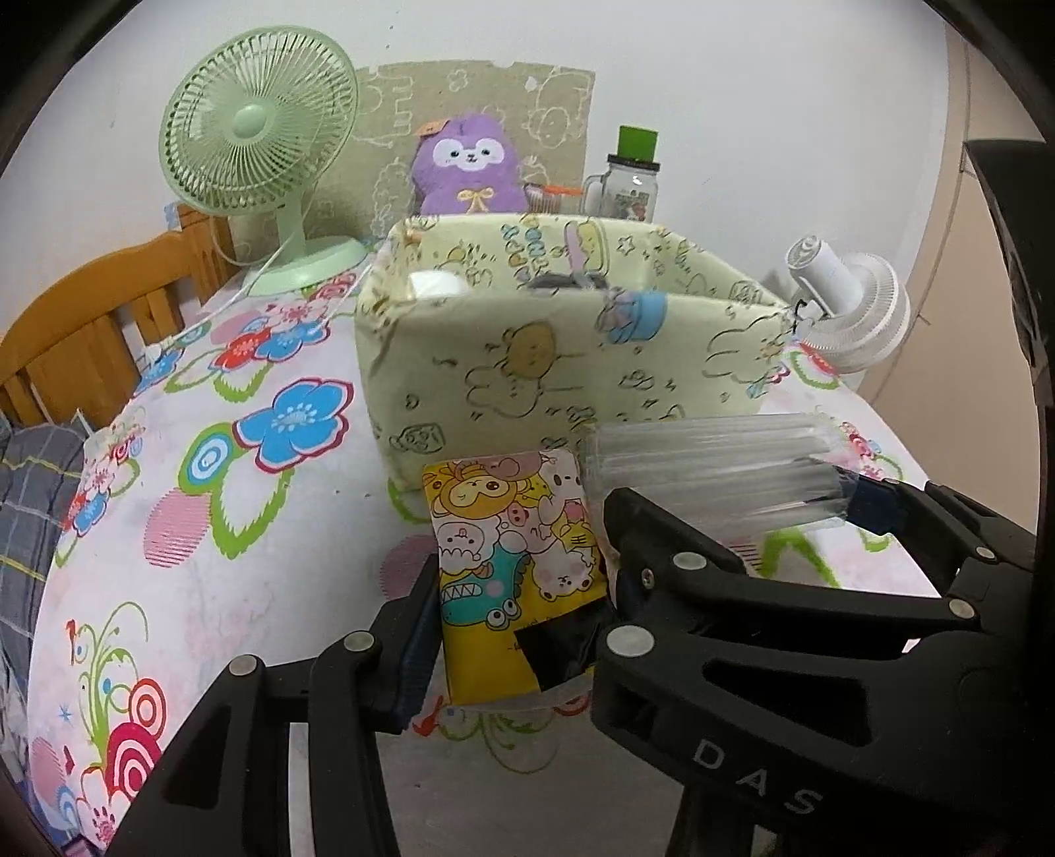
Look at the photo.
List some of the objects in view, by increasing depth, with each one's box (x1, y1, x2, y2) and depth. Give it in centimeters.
1. cartoon fabric storage box: [355, 214, 792, 489], 13.1 cm
2. purple plush toy: [411, 114, 528, 215], 39.7 cm
3. white electric fan: [786, 235, 911, 374], 54.6 cm

